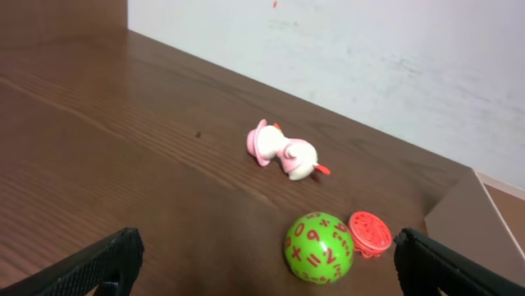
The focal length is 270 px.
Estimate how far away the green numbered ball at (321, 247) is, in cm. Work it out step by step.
Physical size ≈ 6.2 cm
Opposite edges: (286, 258), (350, 238)
Size in the image = √((350 - 286)² + (258 - 238)²) = 67 px
Distance from the camera = focal length × physical size / size in the image = 270 × 6.2 / 67 = 25.0 cm
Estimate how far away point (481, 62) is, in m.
0.48
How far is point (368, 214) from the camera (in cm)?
33.3
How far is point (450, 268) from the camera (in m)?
0.07
